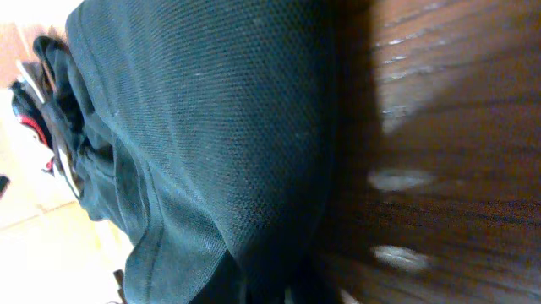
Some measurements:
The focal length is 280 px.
The spot at (x=296, y=14) appears at a camera distance of 2.2 inches.
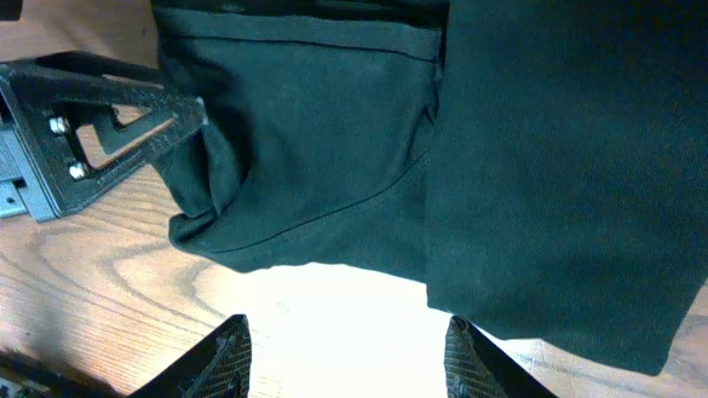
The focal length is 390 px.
The spot at (x=119, y=180) appears at a camera distance of 7.5 inches.
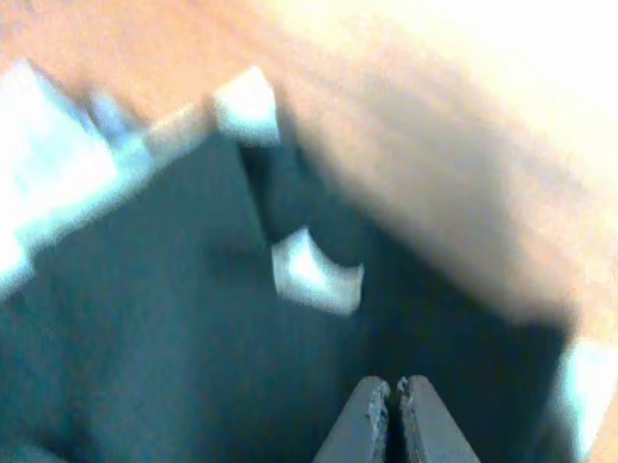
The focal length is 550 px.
The spot at (x=530, y=200) appears at a camera distance of 13.0 inches.
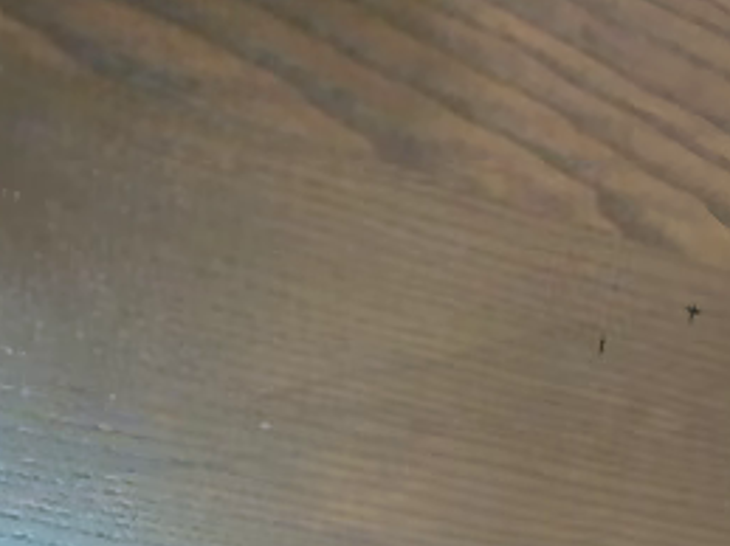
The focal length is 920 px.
The spot at (x=122, y=218) appears at a camera distance of 9.5 inches.
